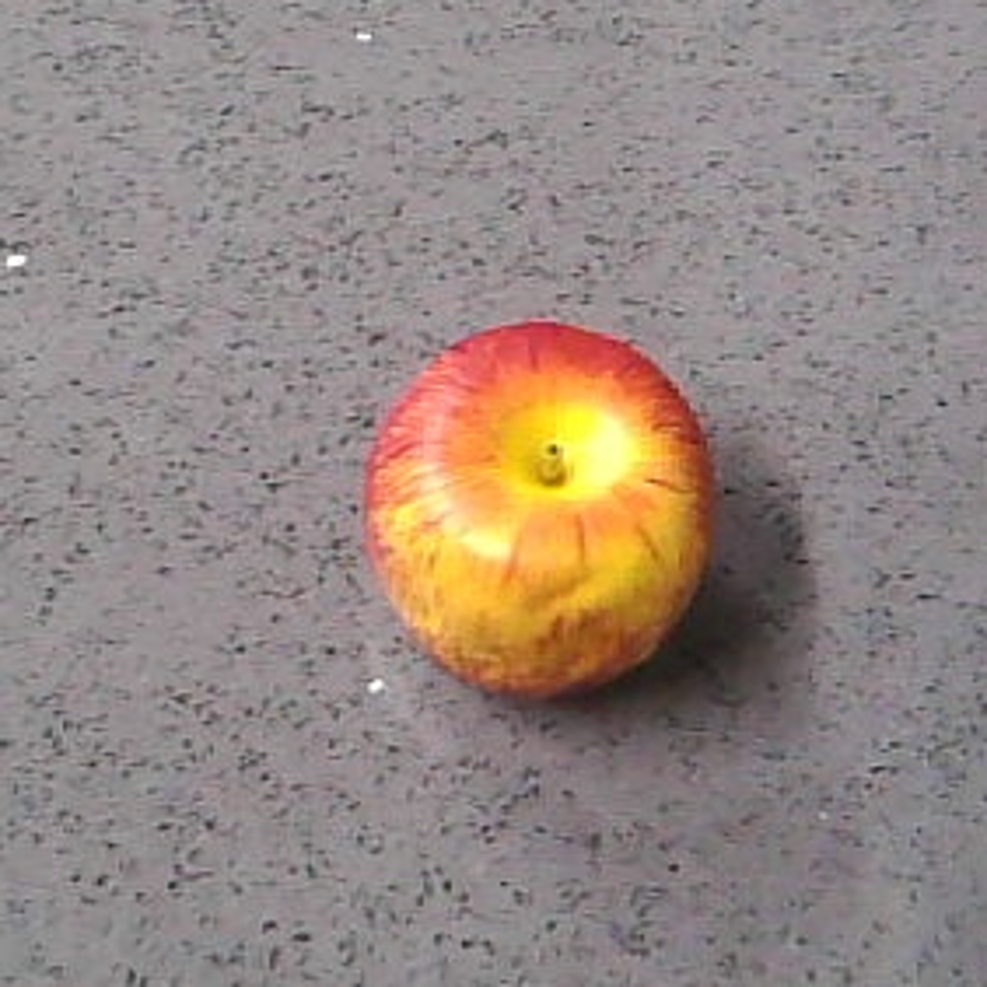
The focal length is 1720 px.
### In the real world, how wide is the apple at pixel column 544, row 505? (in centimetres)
7.0 centimetres

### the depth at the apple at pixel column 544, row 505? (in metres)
0.336 metres or so.

